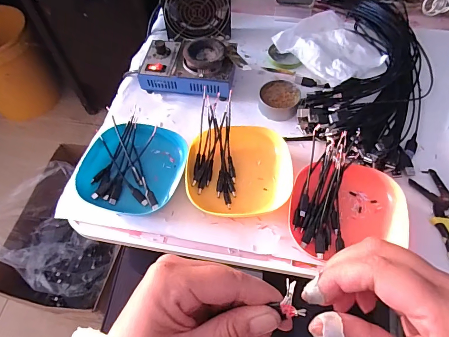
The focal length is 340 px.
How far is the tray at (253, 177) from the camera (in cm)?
46.9
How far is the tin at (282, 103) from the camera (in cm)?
53.7
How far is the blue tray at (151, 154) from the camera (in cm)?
47.4
